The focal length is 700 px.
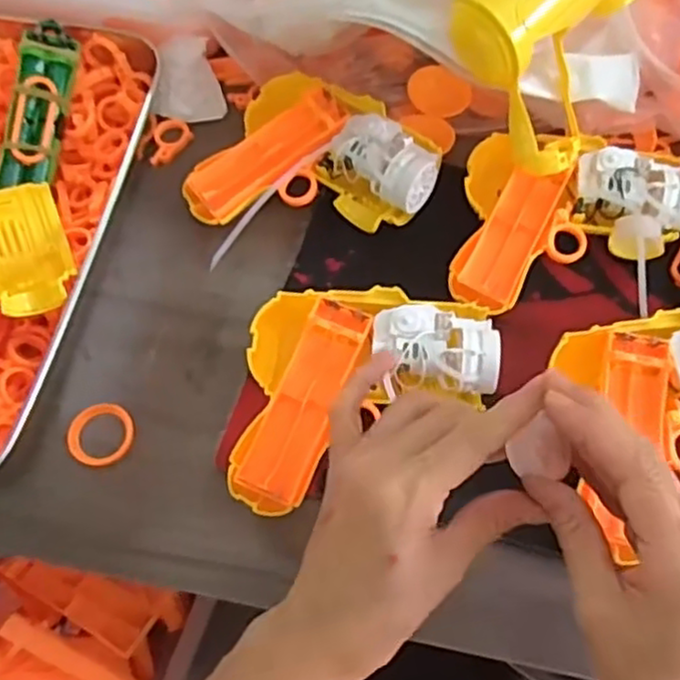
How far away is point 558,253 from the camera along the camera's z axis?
1.335 ft

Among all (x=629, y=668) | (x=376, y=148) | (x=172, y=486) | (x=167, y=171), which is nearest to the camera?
(x=629, y=668)

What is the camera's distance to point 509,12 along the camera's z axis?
0.34 metres

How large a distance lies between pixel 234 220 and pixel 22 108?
0.469ft

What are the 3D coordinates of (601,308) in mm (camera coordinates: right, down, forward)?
(159, -19, 417)

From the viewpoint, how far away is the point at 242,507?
0.37 m

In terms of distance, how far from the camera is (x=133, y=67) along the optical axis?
46.6cm

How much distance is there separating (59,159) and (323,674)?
33.7 centimetres

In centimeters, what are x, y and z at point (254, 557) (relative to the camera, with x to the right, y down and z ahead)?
(-4.4, 11.2, 37.0)

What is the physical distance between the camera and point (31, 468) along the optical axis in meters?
0.39

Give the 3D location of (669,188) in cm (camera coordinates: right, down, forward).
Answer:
(19.5, -9.0, 40.0)

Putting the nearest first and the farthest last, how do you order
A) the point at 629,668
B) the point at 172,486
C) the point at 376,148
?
the point at 629,668, the point at 172,486, the point at 376,148

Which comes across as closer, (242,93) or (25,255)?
(25,255)

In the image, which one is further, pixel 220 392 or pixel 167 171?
pixel 167 171

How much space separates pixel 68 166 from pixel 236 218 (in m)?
0.11

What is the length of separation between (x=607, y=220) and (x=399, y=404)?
0.20 m

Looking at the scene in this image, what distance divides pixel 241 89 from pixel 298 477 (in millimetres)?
294

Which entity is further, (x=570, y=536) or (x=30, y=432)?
(x=30, y=432)

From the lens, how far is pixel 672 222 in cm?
40.5

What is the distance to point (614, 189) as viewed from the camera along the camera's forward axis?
409 mm

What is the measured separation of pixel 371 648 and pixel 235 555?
0.11 m

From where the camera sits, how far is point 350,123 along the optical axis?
438mm

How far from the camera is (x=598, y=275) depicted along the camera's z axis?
0.43 meters
